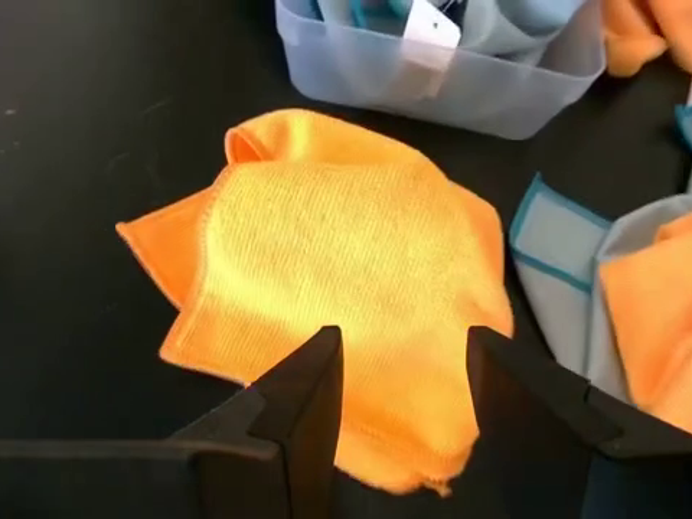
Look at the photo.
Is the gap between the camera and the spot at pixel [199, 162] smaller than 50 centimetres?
Yes.
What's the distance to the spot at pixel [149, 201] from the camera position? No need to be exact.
Around 27 centimetres.
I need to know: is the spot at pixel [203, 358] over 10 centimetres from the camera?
Yes.
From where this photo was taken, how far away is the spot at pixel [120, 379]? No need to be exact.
Around 24 centimetres.
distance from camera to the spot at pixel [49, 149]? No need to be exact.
Around 28 centimetres.
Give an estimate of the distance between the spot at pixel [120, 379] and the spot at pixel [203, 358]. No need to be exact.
Around 5 centimetres.
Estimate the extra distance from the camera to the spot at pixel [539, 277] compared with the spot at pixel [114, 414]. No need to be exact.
Around 4 centimetres.
